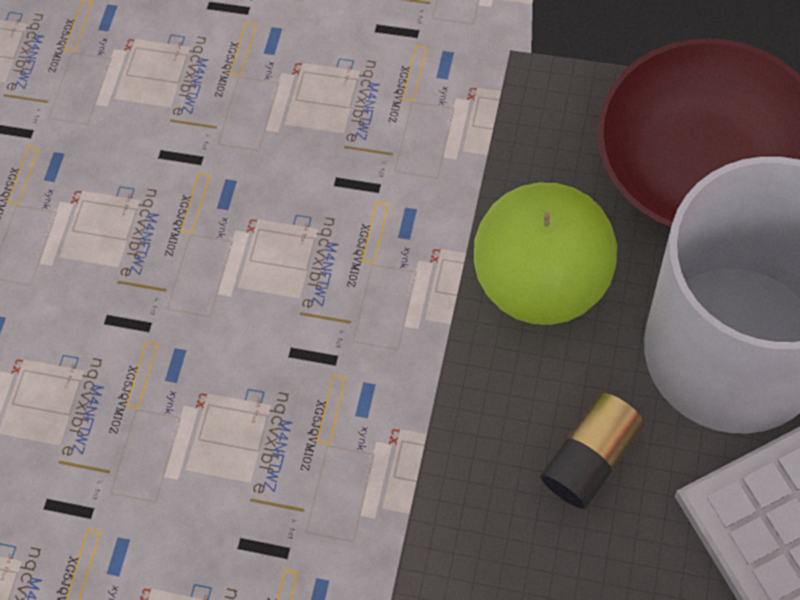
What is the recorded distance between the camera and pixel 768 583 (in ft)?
1.889

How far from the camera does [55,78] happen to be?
1854 mm

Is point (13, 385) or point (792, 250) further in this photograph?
point (13, 385)

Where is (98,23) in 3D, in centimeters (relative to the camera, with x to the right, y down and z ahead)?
(-44.0, -40.3, 188.7)

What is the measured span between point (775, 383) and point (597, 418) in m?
0.087

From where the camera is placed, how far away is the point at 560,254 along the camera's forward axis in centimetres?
59.9

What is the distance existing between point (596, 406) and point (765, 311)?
10.4 cm

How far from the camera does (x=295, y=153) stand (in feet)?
5.820

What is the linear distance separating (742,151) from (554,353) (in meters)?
0.149

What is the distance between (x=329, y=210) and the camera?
1735 mm

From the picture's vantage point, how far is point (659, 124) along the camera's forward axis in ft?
2.254

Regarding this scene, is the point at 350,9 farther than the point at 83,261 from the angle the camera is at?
Yes

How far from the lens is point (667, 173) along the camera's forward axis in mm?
675

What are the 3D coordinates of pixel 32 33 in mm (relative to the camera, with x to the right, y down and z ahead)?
(-537, -389, 1889)

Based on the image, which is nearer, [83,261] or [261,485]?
[261,485]

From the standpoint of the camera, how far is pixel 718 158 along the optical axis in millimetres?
676

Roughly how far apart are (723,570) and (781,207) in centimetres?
16.7
